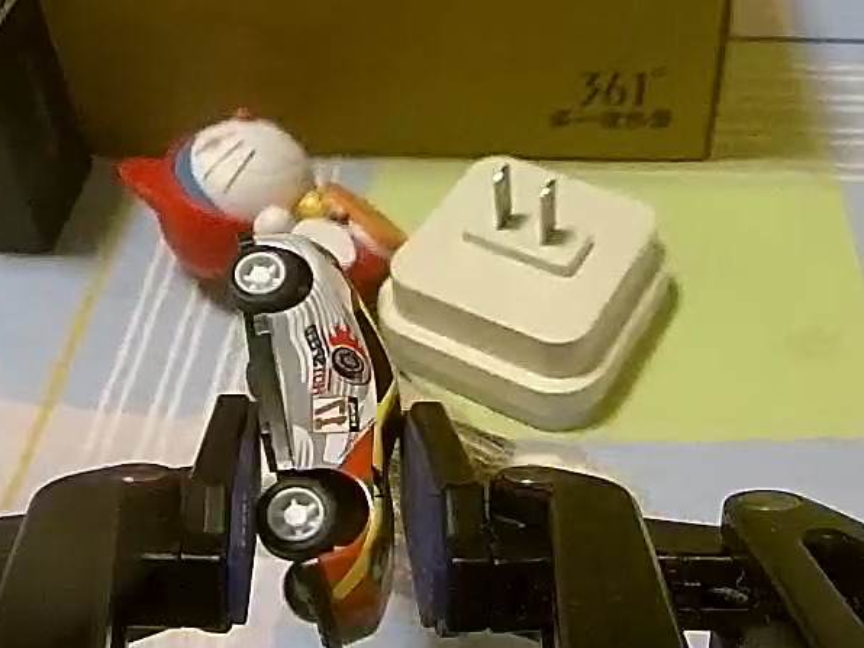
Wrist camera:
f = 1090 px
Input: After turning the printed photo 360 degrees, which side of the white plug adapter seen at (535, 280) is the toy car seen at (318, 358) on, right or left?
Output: left
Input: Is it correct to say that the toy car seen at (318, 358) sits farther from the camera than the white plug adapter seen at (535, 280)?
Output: no
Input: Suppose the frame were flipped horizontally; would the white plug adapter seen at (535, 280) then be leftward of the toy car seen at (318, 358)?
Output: yes
